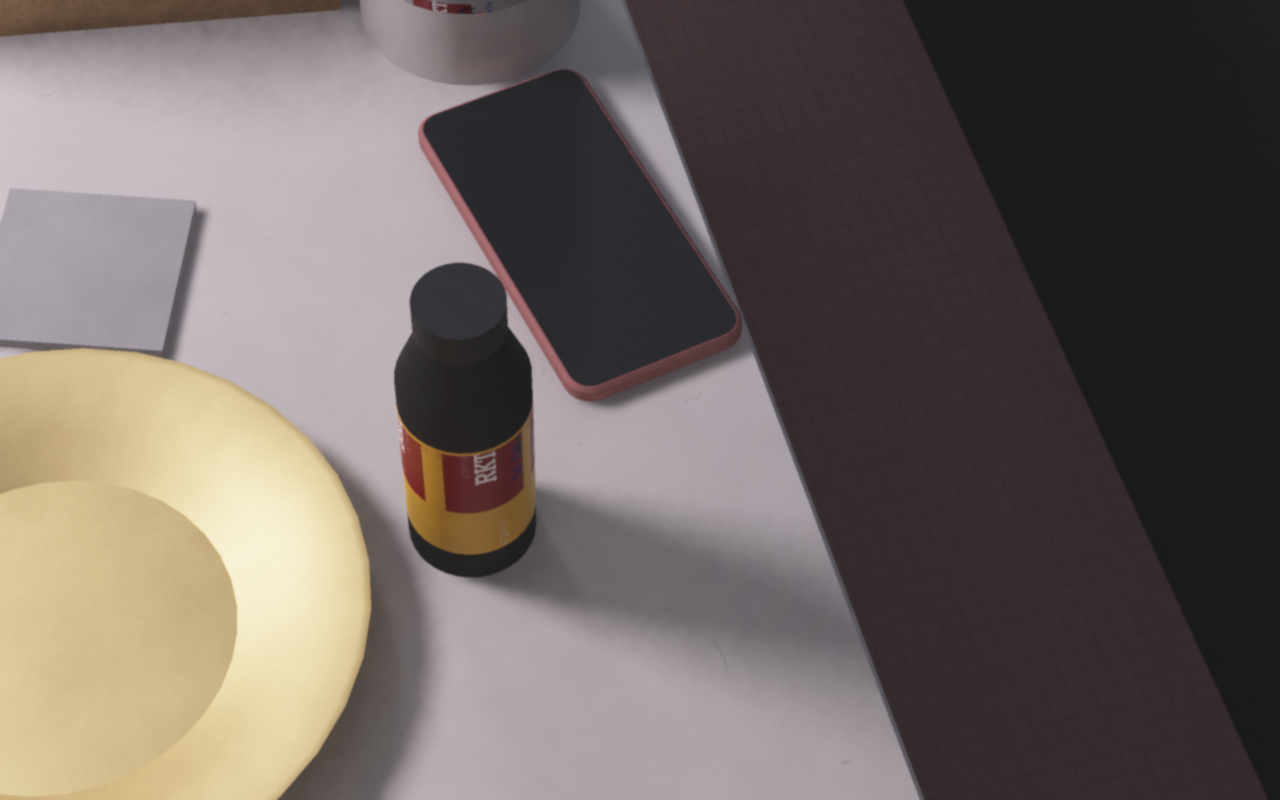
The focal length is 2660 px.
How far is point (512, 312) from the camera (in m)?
0.98
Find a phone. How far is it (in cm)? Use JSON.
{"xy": [579, 234], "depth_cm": 98.8}
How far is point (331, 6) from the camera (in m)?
1.06
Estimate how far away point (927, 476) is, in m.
1.67
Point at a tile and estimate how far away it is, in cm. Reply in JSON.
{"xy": [91, 270], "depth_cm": 97.9}
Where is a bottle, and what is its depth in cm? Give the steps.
Location: (466, 425)
Edge pixels: (398, 423), (533, 416)
Size in the image = √((533 − 398)² + (423 − 416)²) = 135 px
Actual size ≈ 4.3 cm
Depth = focal length × actual size ÷ size in the image = 2660 × 4.3 ÷ 135 = 84.7 cm
